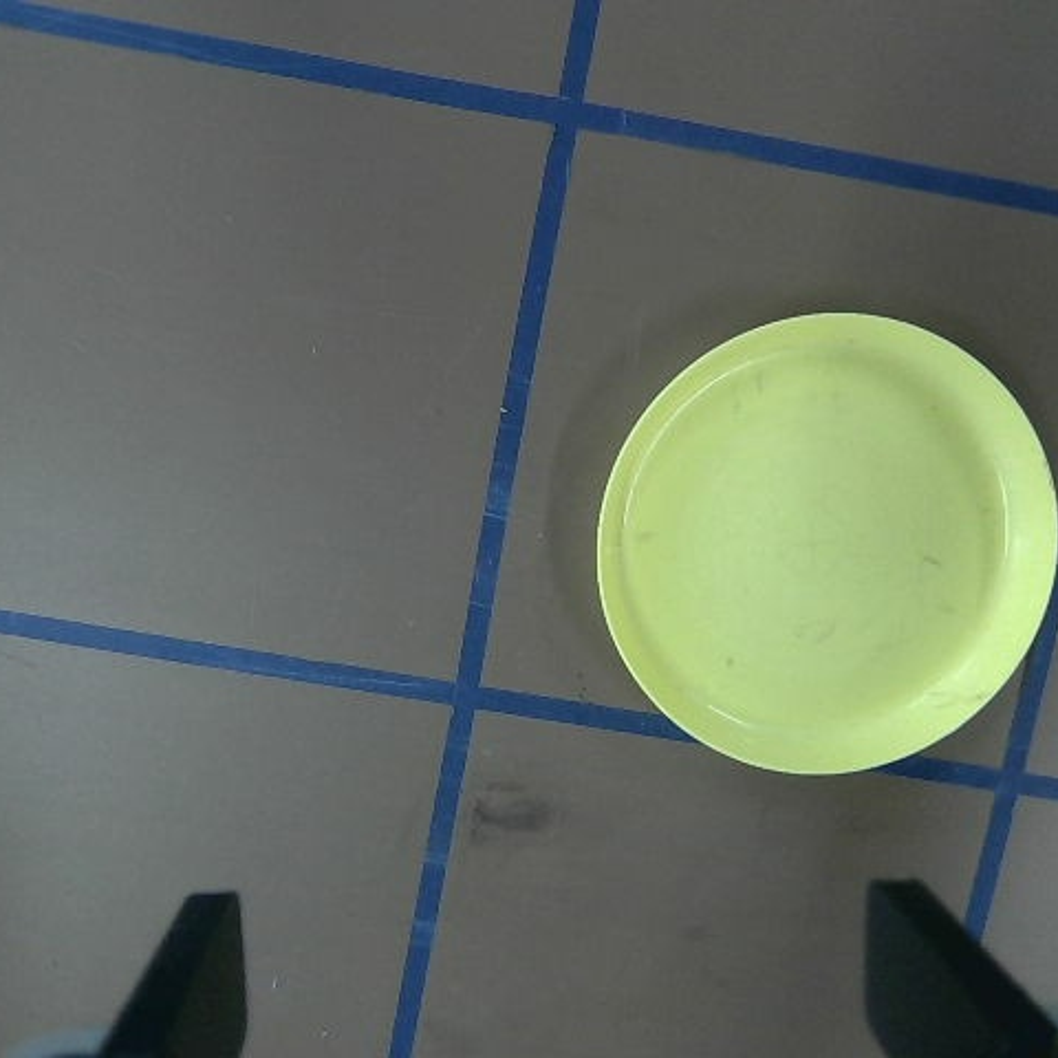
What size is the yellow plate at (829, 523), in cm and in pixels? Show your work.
Actual size ≈ 18.3 cm
Edges: (598, 543), (1056, 543)
Apparent size = 1056 − 598 = 458 px
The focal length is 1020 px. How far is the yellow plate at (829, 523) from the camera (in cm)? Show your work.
Distance = focal length × actual size / apparent size = 1020 × 18.3 / 458 = 40.8 cm
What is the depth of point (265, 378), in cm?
40.5
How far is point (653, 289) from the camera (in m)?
0.403
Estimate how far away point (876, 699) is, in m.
0.420
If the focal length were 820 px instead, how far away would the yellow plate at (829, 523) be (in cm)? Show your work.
Distance = focal length × actual size / apparent size = 820 × 18.3 / 458 = 32.8 cm
